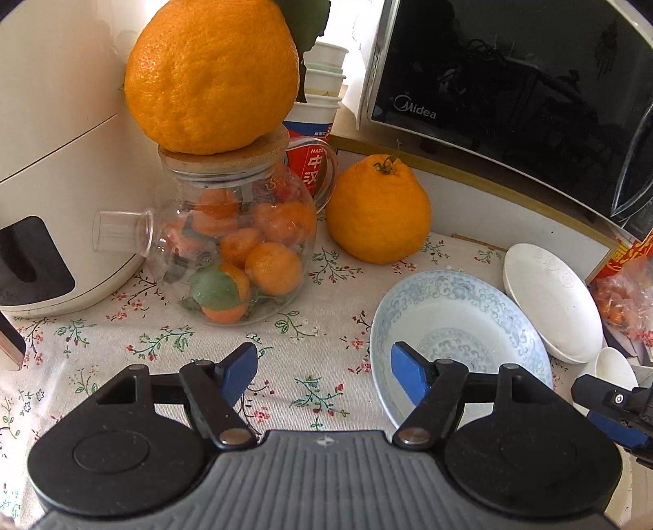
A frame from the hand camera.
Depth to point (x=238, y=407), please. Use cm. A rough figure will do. Approximately 18 cm.
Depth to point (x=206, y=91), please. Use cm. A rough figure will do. Approximately 10 cm.
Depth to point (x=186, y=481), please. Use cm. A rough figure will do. Approximately 4 cm.
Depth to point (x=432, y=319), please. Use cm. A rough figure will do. Approximately 25 cm.
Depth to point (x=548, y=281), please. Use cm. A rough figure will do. Approximately 33 cm.
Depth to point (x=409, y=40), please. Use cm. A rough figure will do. Approximately 18 cm.
